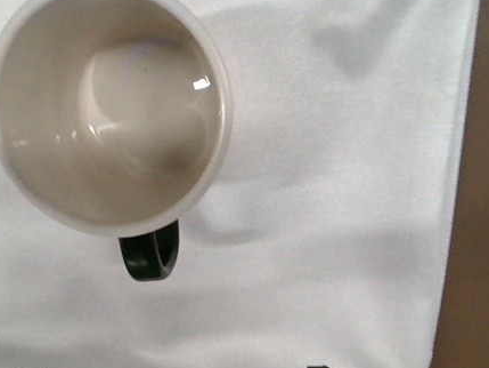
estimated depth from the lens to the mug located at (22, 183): 0.18 m
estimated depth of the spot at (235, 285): 0.26 m
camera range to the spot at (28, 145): 0.19 m
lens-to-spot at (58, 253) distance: 0.26 m
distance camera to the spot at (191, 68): 0.24 m
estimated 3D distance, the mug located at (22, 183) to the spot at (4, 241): 0.10 m
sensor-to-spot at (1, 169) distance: 0.25 m
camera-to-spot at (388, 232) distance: 0.25 m
